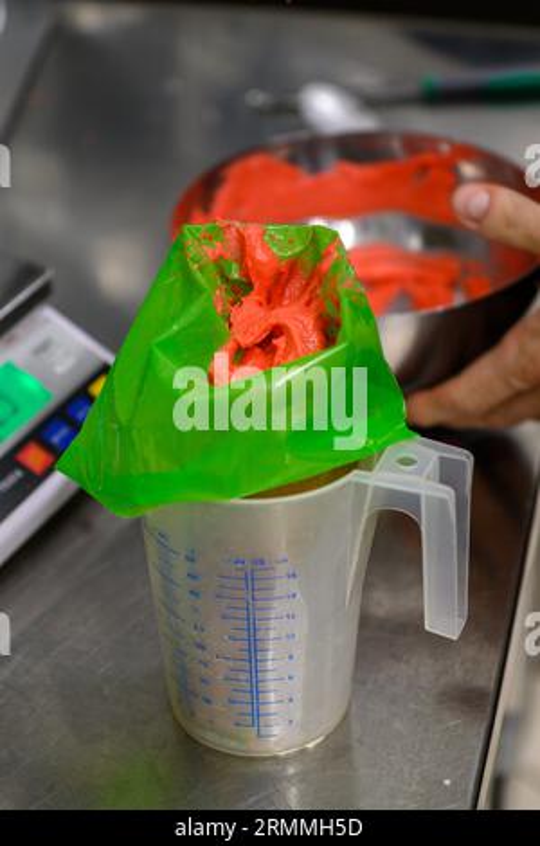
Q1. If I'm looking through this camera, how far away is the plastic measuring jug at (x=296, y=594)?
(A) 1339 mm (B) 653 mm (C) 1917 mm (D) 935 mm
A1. (D) 935 mm

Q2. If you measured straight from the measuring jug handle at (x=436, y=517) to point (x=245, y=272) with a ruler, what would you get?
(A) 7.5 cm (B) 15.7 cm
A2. (B) 15.7 cm

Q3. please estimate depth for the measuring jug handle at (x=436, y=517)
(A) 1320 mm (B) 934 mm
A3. (B) 934 mm

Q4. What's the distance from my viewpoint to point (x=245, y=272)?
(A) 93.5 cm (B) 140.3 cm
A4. (A) 93.5 cm

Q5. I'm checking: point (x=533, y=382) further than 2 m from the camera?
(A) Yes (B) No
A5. (B) No

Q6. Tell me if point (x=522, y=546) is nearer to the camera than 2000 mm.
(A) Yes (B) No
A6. (A) Yes

